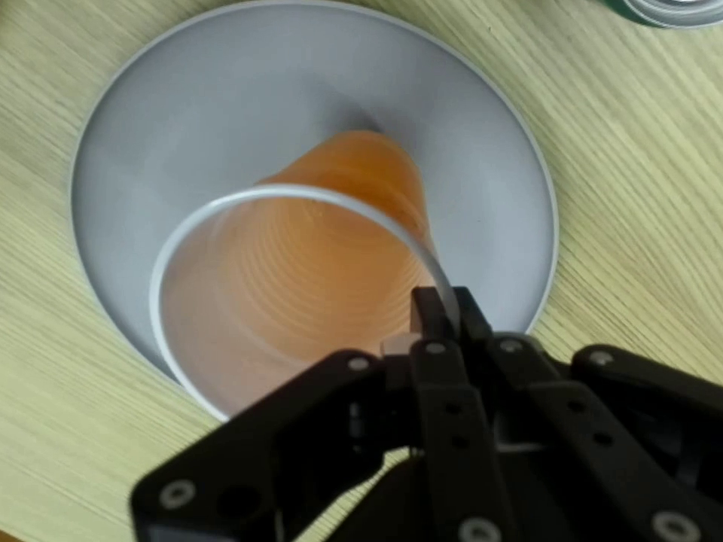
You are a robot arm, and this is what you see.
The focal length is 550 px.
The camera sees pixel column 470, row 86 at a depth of 25.3 centimeters.
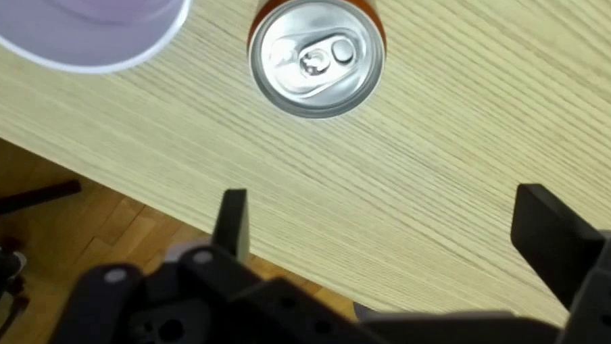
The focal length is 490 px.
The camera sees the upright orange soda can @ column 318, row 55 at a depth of 19.3 centimeters.
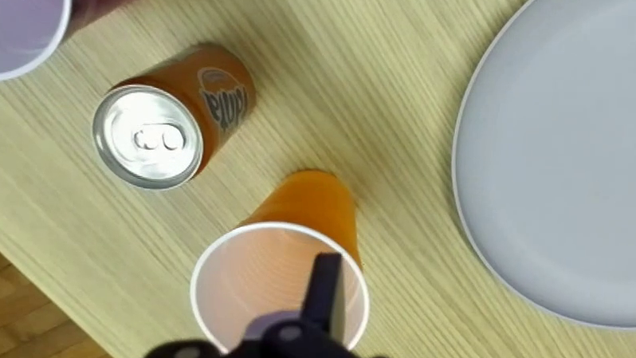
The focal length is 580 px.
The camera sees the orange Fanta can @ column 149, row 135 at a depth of 29.4 centimeters.
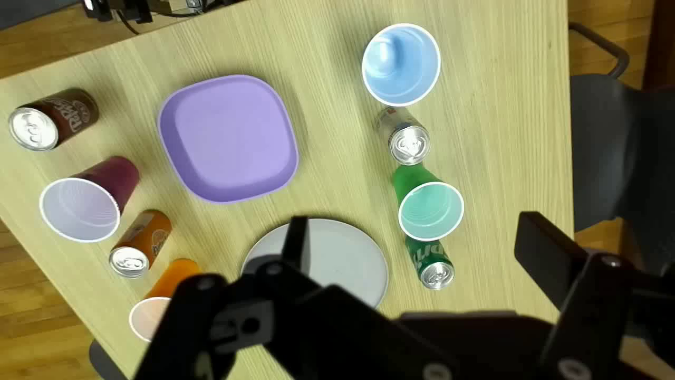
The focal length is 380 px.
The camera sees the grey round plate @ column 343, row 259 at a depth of 69.0 centimeters.
